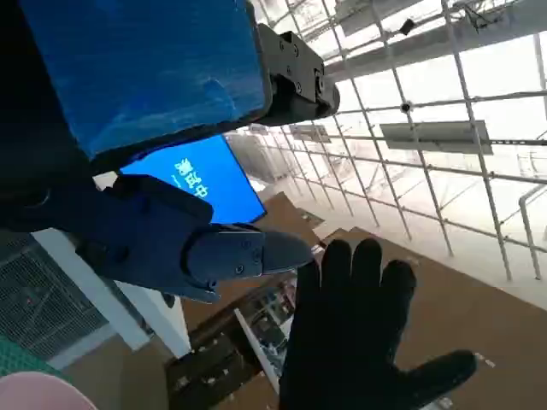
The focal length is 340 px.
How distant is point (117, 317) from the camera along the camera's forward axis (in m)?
0.836

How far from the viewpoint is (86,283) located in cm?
78.2

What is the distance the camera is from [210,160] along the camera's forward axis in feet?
3.468

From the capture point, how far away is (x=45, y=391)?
270 millimetres

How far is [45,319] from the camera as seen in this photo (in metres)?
1.029

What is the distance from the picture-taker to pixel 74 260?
0.759 m

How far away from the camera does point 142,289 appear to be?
0.828 m

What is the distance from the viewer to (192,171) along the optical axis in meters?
1.035

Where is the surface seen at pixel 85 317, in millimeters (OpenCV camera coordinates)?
(-602, 354, 1067)

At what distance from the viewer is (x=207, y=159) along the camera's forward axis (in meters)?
1.053
